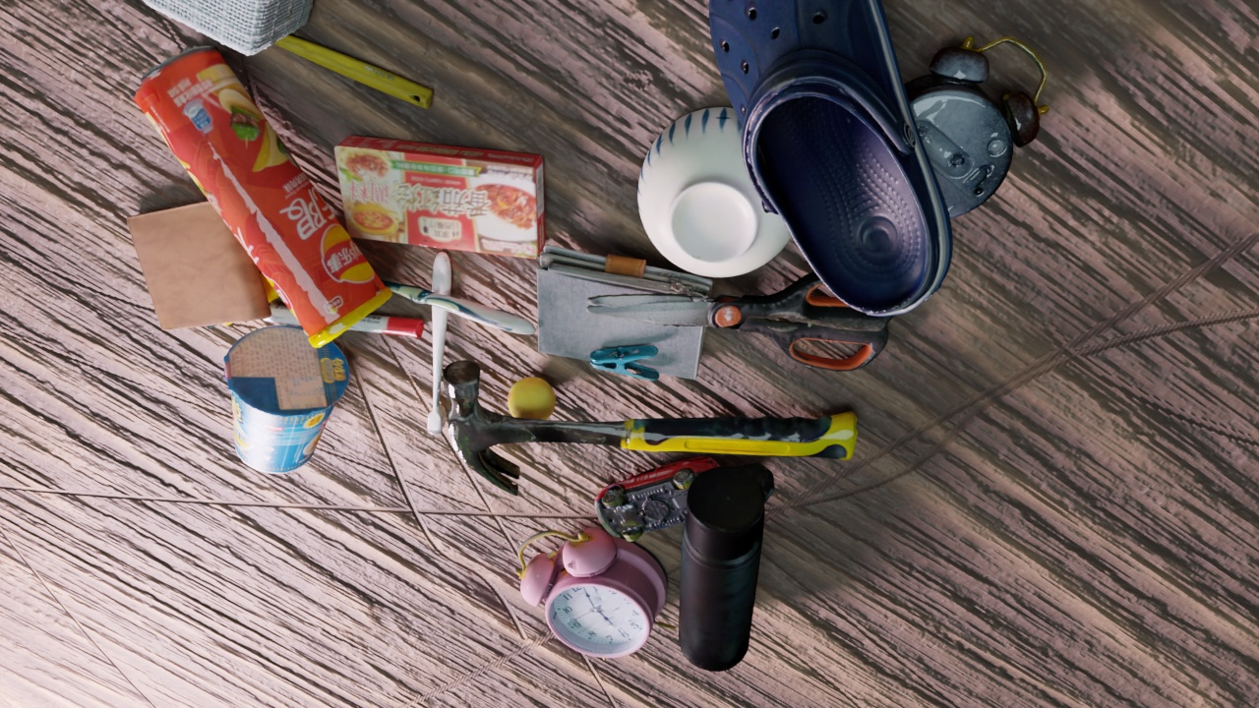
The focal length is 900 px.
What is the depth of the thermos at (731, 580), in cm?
76.9
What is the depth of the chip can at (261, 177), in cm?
66.0
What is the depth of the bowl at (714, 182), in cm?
61.2
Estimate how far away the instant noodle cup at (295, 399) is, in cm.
78.5
